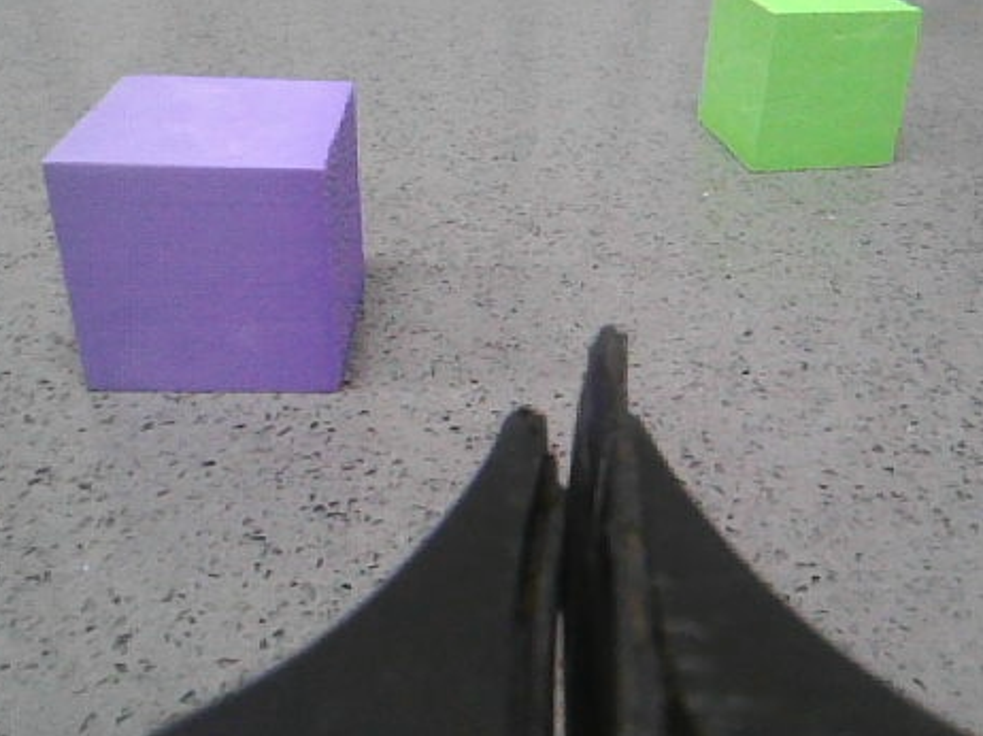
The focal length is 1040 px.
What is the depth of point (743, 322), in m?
0.299
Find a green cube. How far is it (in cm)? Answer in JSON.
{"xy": [807, 52], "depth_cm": 38.3}
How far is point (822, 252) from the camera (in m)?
0.343
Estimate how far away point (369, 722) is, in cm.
6.0
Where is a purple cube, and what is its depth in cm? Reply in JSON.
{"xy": [203, 192], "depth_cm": 23.1}
